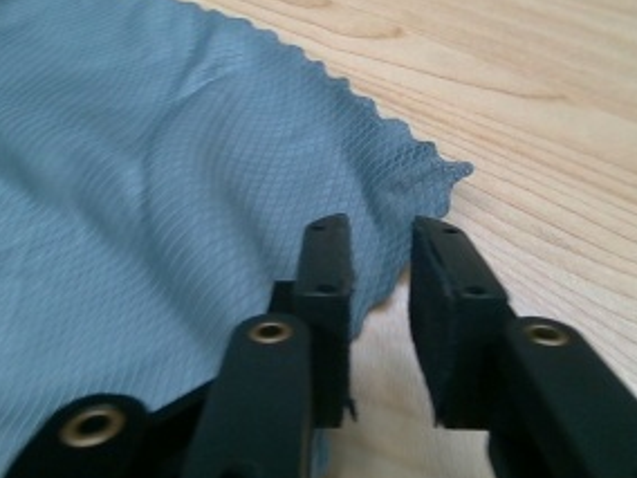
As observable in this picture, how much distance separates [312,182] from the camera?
14.2 cm

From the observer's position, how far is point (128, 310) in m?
0.124

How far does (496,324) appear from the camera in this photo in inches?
2.88

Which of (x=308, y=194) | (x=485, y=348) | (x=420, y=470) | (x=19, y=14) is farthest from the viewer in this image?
(x=19, y=14)

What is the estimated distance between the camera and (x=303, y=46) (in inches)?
7.37

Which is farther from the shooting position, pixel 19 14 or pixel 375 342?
pixel 19 14

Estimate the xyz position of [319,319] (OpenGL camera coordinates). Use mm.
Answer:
(0, -12, -75)

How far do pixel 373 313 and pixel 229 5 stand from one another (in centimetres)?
14.7

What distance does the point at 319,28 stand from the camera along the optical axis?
0.627ft

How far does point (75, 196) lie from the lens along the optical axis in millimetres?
149

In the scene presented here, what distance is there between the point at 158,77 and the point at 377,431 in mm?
138

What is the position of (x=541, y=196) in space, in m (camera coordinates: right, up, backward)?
(0.069, 0.013, -0.148)

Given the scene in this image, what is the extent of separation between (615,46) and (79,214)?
0.194 meters

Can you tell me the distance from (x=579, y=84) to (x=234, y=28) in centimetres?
12.5

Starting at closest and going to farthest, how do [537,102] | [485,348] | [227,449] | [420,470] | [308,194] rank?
[227,449]
[485,348]
[420,470]
[308,194]
[537,102]

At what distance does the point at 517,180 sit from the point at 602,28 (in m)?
0.083

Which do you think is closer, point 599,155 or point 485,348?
point 485,348

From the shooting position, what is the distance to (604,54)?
0.174 meters

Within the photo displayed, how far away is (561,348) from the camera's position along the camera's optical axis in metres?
0.066

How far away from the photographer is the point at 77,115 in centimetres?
16.9

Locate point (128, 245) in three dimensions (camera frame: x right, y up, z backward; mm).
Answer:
(-52, -2, -136)

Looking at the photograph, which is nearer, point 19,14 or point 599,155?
point 599,155
